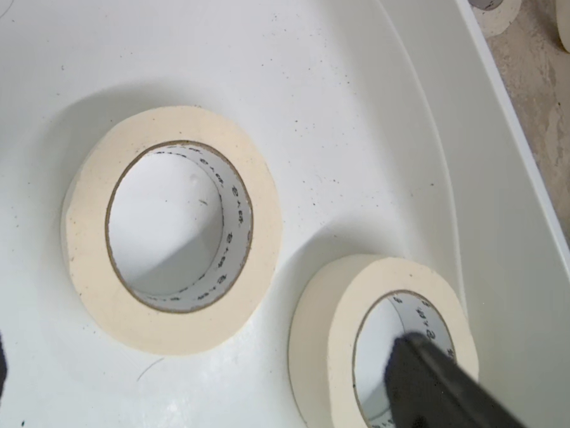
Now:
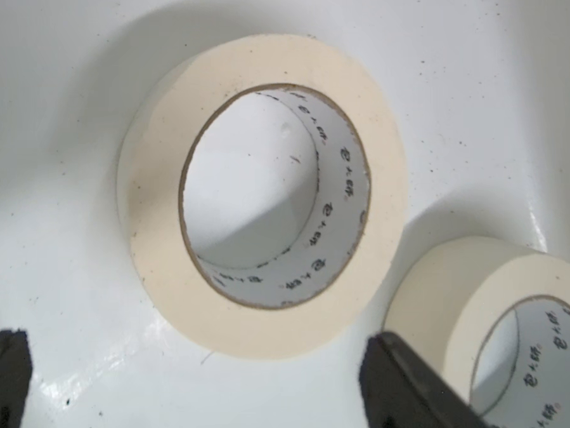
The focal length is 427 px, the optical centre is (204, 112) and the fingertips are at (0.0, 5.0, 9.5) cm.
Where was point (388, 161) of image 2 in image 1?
[264, 192]
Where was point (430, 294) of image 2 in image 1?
[318, 299]
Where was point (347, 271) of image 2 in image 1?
[241, 278]
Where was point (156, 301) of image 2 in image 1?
[91, 312]
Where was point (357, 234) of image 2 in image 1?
[246, 249]
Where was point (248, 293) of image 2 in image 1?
[166, 304]
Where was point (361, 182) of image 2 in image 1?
[246, 210]
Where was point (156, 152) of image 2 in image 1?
[86, 195]
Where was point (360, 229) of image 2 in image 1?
[248, 245]
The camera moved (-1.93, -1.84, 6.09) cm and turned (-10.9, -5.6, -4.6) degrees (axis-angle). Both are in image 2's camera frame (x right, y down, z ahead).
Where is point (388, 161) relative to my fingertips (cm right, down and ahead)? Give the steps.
In image 1: (264, 192)
Lens distortion: small
With the camera's turn undone = (264, 192) rotated by (10.9, 5.6, 4.6) degrees = (302, 117)
Parallax in x = 302 - 388 = -86 px
Pixels from centre = 302 - 204 = 98 px
Depth = (focal length * move right - pixels from centre * move ahead) / parallax = (427 * (-1.93) - 98 * 6.09) / (-86) = (-824.11 - 596.82) / (-86) = -1420.93 / (-86) = 16.5 cm
Right of the camera = (x - centre x) * depth / focal length = (388 - 204) * 16.5 / 427 = 7.1 cm
Down from the camera = (y - centre y) * depth / focal length = (161 - 112) * 16.5 / 427 = 1.9 cm
Offset = (right, down, depth) - fingertips = (7.1, 1.9, 16.5) - (0.0, 5.0, 9.5) = (7.1, -3.1, 7.0) cm
Between the fingers? no
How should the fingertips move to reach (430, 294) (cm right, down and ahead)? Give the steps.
In image 1: (318, 299)
Lens distortion: small
With the camera's turn undone = (318, 299) rotated by (10.9, 5.6, 4.6) degrees = (343, 222)
Parallax in x = 343 - 430 = -87 px
Pixels from centre = 343 - 204 = 139 px
Depth = (focal length * move right - pixels from centre * move ahead) / parallax = (427 * (-1.93) - 139 * 6.09) / (-87) = (-824.11 - 846.51) / (-87) = -1670.62 / (-87) = 19.2 cm
Right of the camera ~ 10.2 cm
Down from the camera ~ 7.7 cm
Offset = (right, down, depth) - fingertips = (10.2, 7.7, 19.2) - (0.0, 5.0, 9.5) = (10.2, 2.7, 9.7) cm
Between the fingers? no
